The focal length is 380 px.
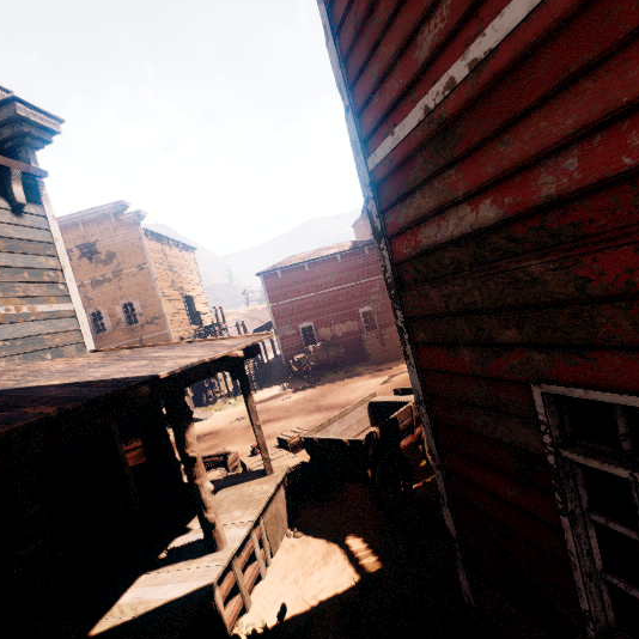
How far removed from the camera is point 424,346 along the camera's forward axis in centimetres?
299

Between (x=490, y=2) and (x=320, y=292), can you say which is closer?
(x=490, y=2)

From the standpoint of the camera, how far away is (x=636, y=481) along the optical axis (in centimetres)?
166

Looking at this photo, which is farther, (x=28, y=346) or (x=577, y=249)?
(x=28, y=346)

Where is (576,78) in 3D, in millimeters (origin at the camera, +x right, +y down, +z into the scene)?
(988, -922, 1467)

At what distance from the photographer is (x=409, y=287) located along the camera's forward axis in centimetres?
297

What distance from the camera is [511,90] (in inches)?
68.4

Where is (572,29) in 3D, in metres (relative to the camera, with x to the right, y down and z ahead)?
(0.95, -1.09, 1.44)

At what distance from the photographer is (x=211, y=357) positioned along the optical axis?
5.53 meters

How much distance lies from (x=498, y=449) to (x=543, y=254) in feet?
4.35

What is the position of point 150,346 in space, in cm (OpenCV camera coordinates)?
(-296, 49, 680)

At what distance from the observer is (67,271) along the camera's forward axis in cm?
636

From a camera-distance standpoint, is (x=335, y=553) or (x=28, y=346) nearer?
(x=28, y=346)

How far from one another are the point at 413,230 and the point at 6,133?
6.73 meters

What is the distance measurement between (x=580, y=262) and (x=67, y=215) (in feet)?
88.0

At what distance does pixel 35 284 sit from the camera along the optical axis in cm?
579

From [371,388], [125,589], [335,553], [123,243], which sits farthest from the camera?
[123,243]

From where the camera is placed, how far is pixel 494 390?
2326 mm

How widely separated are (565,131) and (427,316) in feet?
4.93

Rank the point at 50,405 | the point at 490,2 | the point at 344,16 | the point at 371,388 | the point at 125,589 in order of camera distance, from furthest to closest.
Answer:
the point at 371,388, the point at 125,589, the point at 50,405, the point at 344,16, the point at 490,2

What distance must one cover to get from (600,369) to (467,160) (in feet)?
4.10

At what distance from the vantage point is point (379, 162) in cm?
290

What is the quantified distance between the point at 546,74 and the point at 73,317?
684cm
